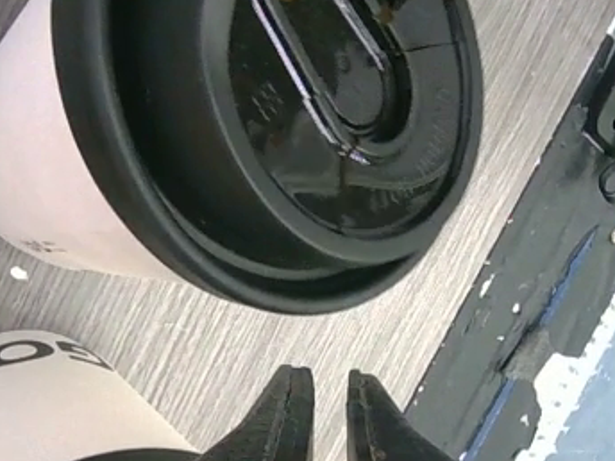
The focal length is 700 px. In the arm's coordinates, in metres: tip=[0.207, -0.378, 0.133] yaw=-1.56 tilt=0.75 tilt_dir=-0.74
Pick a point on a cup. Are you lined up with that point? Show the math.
Cup: pixel (25, 415)
Spot straight below the gripper: (146, 247)
Gap right in the picture ~ -0.053 m
Gap up in the picture ~ -0.016 m
Picture right, in the arm's axes = (cos(yaw), sin(yaw)) = (cos(-1.56), sin(-1.56)) = (0.011, -1.000)
Picture up, in the arm's axes = (-sin(yaw), cos(yaw)) = (1.000, 0.011)
Move = gap right * picture right + gap up * picture up = -0.053 * (0.011, -1.000) + (-0.016) * (1.000, 0.011) = (-0.017, 0.053) m
Target = tip + move = (0.207, -0.378) + (-0.017, 0.053) = (0.190, -0.325) m
Distance to move = sqrt((-0.017)**2 + 0.053**2) = 0.056 m
Lined up (within 0.02 m)? 0.056 >= 0.02, so no
